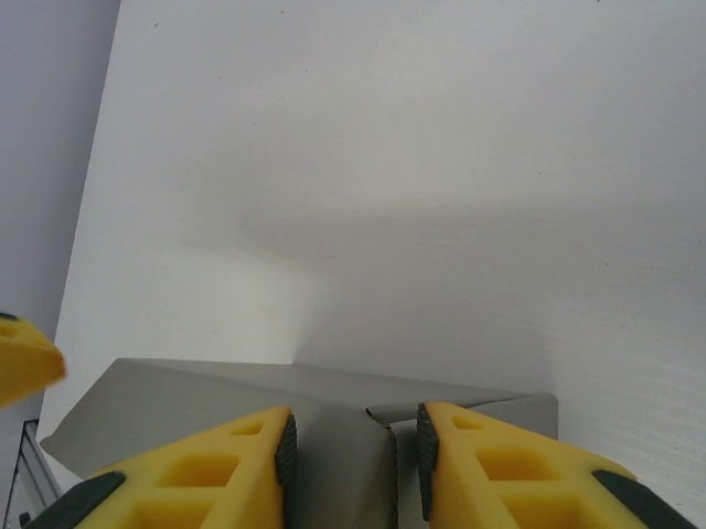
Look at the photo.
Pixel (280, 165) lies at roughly 29.3cm from the camera.
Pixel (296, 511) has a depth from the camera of 9.1cm.
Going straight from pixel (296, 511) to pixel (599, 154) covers 15.7cm.
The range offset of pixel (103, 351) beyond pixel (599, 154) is 29.8cm.
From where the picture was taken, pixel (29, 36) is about 52.4cm away.
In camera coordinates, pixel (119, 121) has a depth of 52.1cm.
